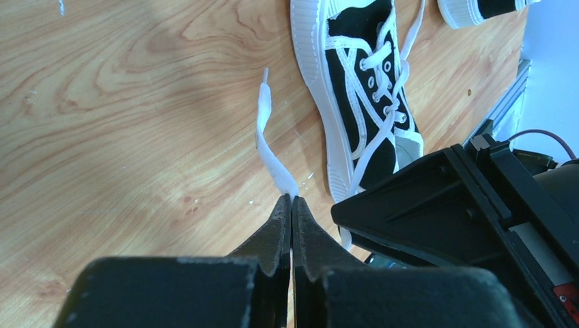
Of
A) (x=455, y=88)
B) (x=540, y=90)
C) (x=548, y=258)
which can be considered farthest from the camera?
(x=540, y=90)

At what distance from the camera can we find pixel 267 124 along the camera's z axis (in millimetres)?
241

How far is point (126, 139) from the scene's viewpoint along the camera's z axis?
17.5cm

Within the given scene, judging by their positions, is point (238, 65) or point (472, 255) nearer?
point (472, 255)

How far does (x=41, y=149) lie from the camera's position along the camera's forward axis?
5.93 inches

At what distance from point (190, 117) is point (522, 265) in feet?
0.644

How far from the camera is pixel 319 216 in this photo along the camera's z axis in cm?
33.1

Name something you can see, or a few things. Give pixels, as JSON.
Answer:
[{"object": "white lace", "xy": [262, 116]}]

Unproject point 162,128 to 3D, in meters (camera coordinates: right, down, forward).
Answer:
(-0.084, -0.024, 0.187)

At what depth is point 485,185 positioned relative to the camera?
146 millimetres

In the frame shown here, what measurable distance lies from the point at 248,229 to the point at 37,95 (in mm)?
174

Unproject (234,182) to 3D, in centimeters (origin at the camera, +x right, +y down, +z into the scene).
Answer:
(-4.9, 1.2, 23.8)

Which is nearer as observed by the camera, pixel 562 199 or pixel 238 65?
pixel 562 199

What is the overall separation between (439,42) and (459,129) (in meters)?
0.202

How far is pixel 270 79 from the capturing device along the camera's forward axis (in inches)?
9.01

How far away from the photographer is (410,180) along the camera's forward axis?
0.178 m

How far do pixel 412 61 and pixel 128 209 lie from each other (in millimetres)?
335

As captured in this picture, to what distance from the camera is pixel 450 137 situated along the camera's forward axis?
50.4 cm
